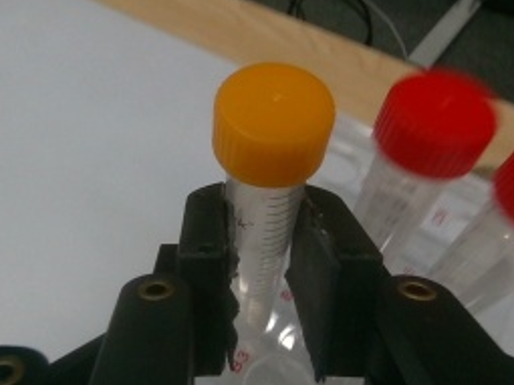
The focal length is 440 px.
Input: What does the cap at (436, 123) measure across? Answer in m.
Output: It measures about 0.02 metres.
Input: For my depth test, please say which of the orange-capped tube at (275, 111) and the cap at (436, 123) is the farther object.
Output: Looks like the cap.
